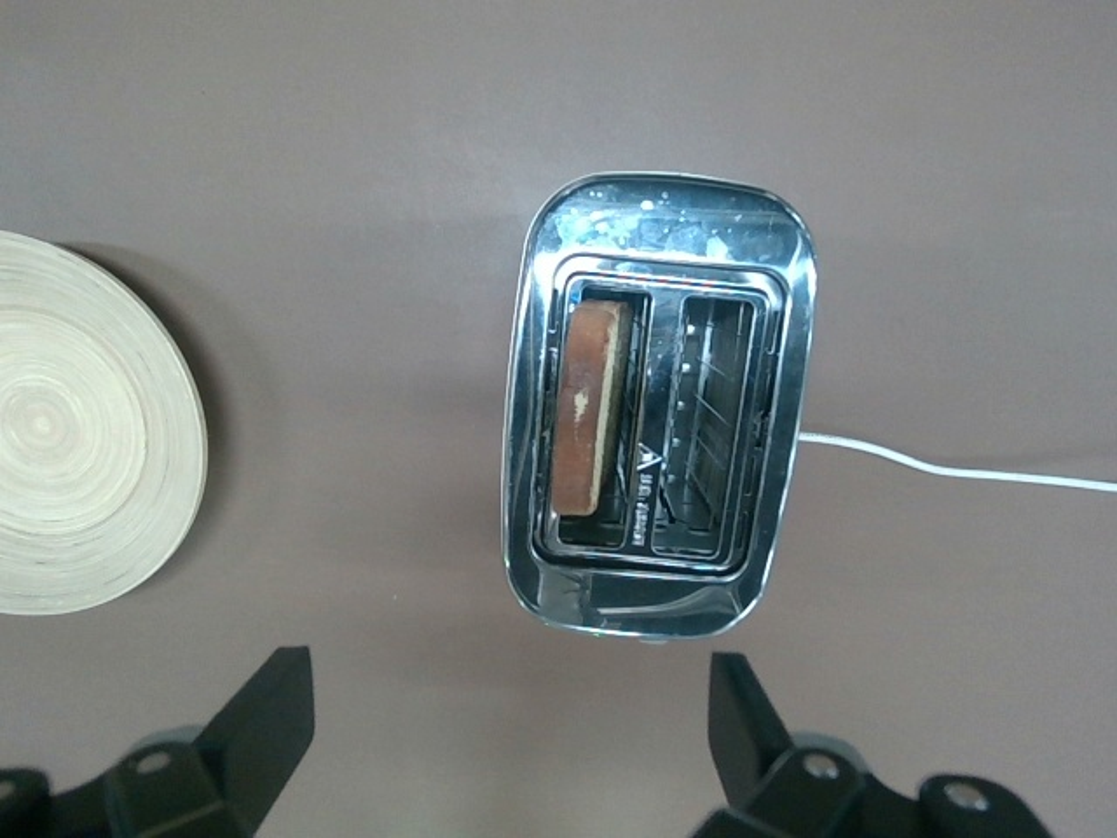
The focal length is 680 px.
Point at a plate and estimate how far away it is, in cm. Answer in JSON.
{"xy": [70, 439], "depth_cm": 54.4}
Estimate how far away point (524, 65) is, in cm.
49.1
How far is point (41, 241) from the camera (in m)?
0.480
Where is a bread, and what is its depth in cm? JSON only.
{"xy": [592, 411], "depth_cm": 30.7}
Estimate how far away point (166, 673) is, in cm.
59.6
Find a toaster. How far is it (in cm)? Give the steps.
Location: (655, 236)
Endpoints: (626, 635), (680, 175)
Size in the image = √((680 - 626)² + (635 - 175)²) = 463 px
Actual size ≈ 24.7 cm
Distance = focal length · actual size / size in the image = 680 · 24.7 / 463 = 36.3 cm
